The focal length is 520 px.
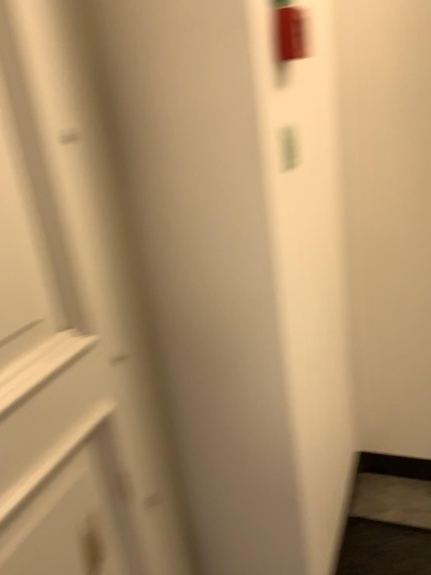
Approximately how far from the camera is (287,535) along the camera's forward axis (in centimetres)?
126

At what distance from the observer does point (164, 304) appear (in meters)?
1.12

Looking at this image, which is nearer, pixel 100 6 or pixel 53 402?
pixel 53 402

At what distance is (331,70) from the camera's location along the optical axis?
4.72 ft

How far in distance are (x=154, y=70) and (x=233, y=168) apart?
0.23 metres

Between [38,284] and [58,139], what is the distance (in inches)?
9.0

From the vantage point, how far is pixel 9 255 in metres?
0.79

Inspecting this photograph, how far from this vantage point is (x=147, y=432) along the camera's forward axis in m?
1.08

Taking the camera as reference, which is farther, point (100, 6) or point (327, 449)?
point (327, 449)

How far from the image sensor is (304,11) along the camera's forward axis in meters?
1.05

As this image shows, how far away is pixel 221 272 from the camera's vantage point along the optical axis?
1050 mm

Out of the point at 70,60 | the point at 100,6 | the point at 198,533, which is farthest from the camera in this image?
the point at 198,533

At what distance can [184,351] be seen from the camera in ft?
3.76

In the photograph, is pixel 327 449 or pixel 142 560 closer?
pixel 142 560

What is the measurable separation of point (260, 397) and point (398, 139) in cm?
91

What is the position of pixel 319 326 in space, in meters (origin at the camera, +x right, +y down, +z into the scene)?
(0.26, 0.10, 1.29)

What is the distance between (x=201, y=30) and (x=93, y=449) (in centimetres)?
76

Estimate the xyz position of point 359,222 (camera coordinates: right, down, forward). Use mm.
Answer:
(463, -208, 1675)

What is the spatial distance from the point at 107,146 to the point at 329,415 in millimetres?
918

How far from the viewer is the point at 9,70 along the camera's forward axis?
75cm

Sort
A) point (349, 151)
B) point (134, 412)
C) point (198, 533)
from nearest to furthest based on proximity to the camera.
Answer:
point (134, 412) → point (198, 533) → point (349, 151)

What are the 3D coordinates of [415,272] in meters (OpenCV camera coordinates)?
(0.64, -0.05, 1.66)

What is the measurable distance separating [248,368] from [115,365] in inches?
11.6
